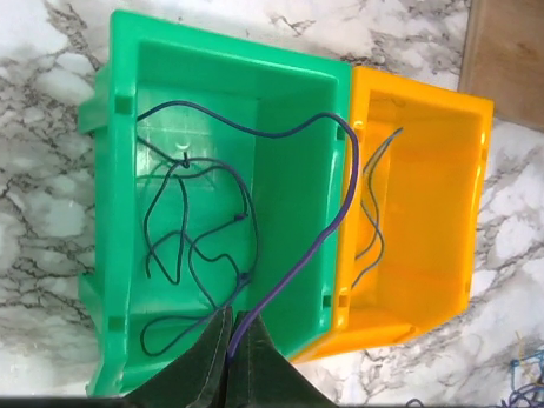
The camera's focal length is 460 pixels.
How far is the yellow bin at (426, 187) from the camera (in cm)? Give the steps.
Actual size ≈ 17.7 cm
Edges: (378, 345), (431, 86)
Size in the image = sqrt((431 - 378)^2 + (345 - 86)^2) = 264 px
Depth = focal length * actual size / size in the image = 460 * 17.7 / 264 = 30.8 cm
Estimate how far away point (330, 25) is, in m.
0.314
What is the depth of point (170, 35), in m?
0.183
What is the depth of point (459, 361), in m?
0.455
